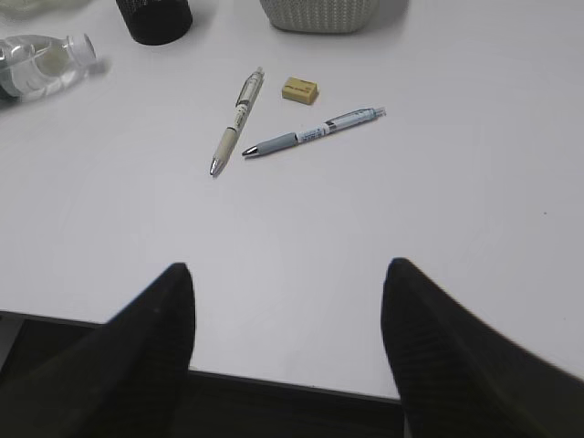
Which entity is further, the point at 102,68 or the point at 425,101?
the point at 102,68

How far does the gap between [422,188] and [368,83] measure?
0.454 feet

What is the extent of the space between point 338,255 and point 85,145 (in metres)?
0.278

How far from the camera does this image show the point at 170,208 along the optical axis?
39.8 cm

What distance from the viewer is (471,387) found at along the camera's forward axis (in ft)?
0.226

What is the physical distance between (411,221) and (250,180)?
14.6cm

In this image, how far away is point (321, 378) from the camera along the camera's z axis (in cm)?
30.9

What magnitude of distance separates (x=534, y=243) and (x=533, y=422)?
13.05 inches

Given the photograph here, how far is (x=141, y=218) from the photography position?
15.54 inches

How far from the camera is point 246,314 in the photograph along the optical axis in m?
0.338

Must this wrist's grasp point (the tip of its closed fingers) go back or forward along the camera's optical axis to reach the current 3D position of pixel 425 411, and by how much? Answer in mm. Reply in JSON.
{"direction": "back", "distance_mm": 30}

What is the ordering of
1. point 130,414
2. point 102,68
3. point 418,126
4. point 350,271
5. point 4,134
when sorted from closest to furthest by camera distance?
point 130,414 < point 350,271 < point 418,126 < point 4,134 < point 102,68

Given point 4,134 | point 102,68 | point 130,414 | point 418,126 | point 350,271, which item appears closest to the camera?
point 130,414

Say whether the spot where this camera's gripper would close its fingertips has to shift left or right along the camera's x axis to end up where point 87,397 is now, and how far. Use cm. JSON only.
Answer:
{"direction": "left", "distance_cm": 2.9}

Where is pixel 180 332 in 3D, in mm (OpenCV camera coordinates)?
(-27, 31, 107)

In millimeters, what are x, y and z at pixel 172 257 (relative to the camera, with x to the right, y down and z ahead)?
(-100, 46, 371)

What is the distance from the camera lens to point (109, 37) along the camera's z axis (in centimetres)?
54.4

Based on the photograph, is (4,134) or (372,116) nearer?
(372,116)

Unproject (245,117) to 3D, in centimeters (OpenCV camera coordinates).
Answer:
(-4.8, -8.5, 45.0)

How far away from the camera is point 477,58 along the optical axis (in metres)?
0.466

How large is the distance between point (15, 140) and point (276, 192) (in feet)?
0.933

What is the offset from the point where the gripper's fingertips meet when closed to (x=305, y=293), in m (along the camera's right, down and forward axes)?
(0.010, 0.045, 0.222)

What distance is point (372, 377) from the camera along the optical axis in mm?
306

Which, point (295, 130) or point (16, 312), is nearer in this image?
point (16, 312)

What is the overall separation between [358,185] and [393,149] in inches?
2.07

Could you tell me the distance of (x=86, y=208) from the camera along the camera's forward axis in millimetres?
407

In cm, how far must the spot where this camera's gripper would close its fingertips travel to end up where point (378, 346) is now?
21.9
